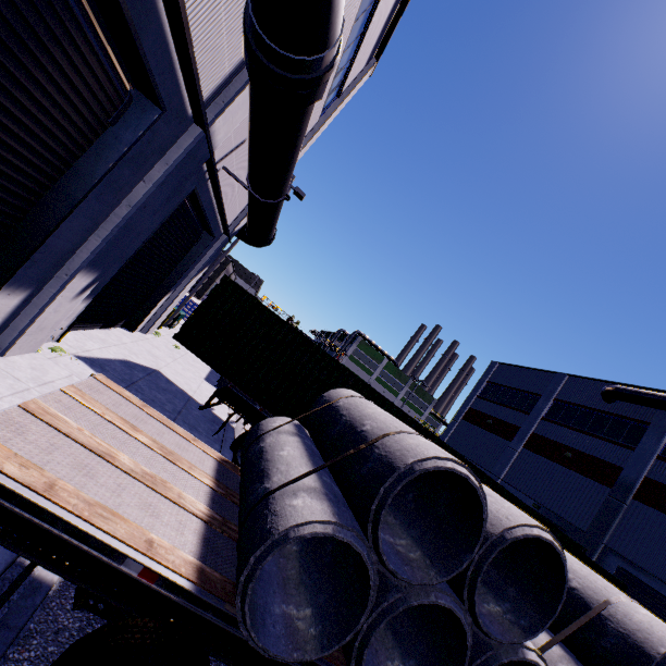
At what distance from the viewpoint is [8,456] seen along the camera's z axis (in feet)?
6.38

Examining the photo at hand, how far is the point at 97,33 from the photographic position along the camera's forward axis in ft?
12.1

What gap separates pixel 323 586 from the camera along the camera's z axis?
2.57m

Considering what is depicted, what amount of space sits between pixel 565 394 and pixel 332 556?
3071 centimetres

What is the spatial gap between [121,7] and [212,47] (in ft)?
6.48

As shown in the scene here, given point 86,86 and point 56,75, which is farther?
point 86,86

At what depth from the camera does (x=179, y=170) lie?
617 centimetres

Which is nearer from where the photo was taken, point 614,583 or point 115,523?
point 115,523

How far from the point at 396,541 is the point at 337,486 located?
0.59m

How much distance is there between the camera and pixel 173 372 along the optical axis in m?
11.2

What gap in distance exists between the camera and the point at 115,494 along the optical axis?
7.55 feet

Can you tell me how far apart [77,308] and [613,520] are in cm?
2653

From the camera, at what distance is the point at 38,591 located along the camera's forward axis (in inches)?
120

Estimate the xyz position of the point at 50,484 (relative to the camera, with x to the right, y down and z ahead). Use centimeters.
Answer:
(-160, 86, 198)

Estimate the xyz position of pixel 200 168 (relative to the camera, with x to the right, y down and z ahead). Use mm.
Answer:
(-2851, -3542, 7481)

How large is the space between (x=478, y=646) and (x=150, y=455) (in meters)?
2.92

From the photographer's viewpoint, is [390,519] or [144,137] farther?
[144,137]

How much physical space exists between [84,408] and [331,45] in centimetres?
460

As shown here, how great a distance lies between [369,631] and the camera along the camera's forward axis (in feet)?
7.17

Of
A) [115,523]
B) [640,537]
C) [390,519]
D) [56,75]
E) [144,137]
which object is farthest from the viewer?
[640,537]

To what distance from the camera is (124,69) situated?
14.4 ft

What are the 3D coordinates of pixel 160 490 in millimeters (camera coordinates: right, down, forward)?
(-1316, 1199, 2654)

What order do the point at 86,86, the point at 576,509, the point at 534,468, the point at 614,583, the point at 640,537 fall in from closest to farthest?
the point at 86,86 < the point at 614,583 < the point at 640,537 < the point at 576,509 < the point at 534,468
